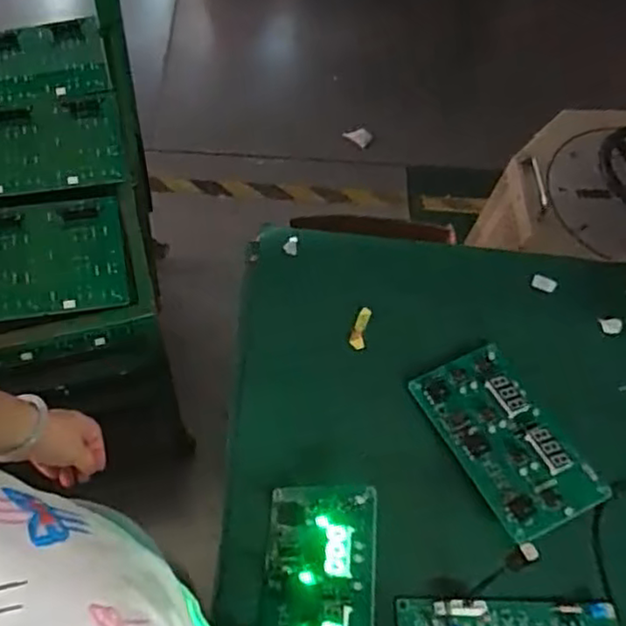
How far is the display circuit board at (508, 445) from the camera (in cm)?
62.7
